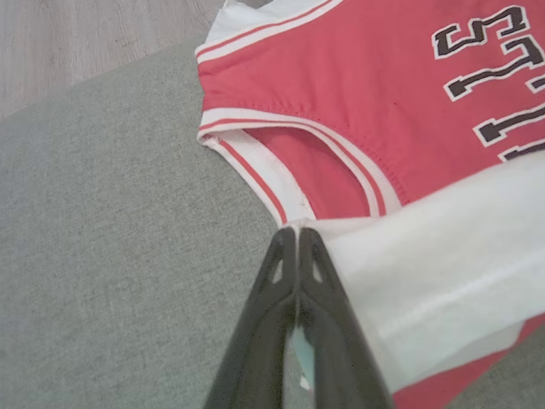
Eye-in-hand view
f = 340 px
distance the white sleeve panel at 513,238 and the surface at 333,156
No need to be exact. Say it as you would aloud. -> four inches
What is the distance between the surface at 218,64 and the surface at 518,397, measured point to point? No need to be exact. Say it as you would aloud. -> nine inches
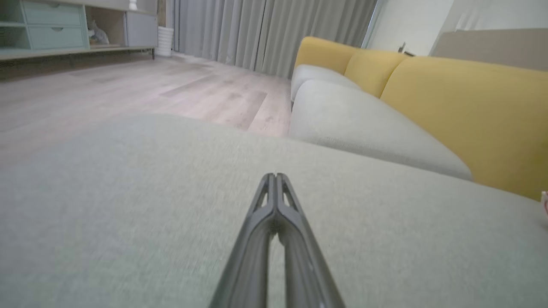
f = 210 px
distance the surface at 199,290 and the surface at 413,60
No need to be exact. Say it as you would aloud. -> sixty-four inches
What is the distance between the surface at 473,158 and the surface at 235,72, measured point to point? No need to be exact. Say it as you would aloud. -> one hundred nine inches
